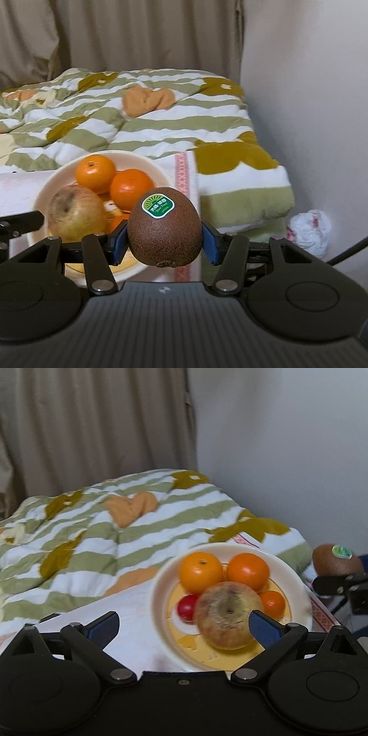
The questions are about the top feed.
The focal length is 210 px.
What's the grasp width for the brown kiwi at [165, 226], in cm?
4.4 centimetres
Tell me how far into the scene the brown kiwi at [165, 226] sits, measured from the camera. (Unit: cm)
11.4 centimetres
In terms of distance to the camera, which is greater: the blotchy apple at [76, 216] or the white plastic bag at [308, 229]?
the white plastic bag
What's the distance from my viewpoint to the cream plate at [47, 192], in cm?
27.6 centimetres
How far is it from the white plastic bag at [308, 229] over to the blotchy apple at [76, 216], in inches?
24.0 inches
